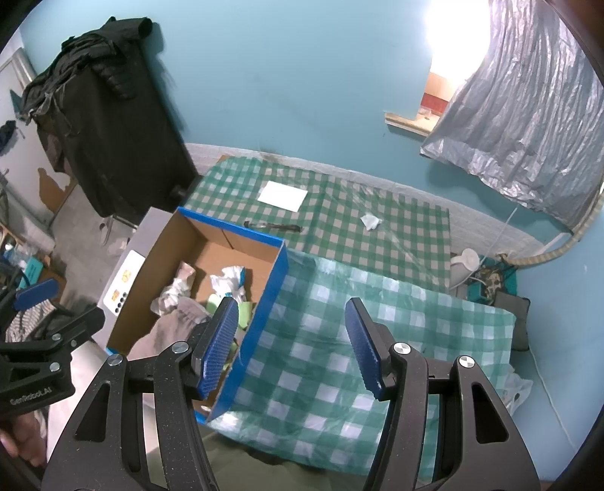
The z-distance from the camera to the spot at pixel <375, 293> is 0.43 metres.
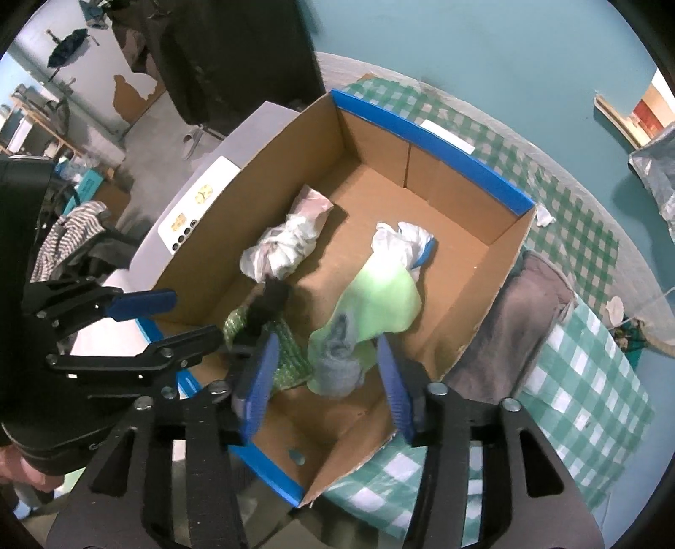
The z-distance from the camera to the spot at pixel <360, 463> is 0.14 metres.
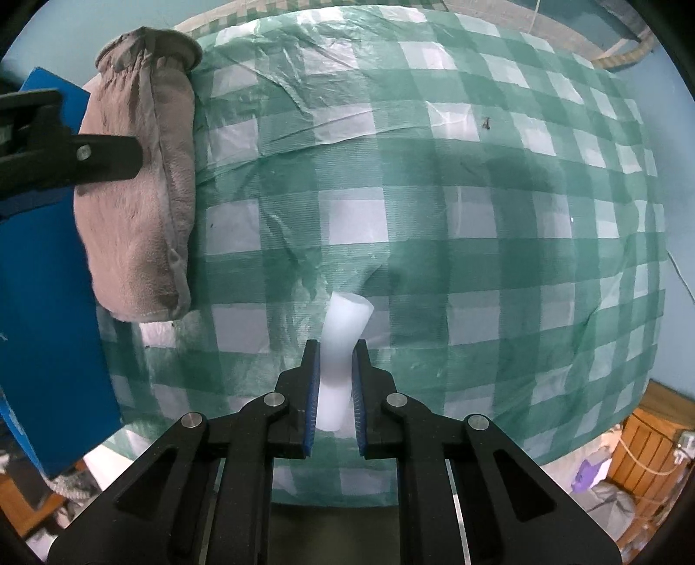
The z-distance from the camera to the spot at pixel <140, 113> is 0.10 metres.
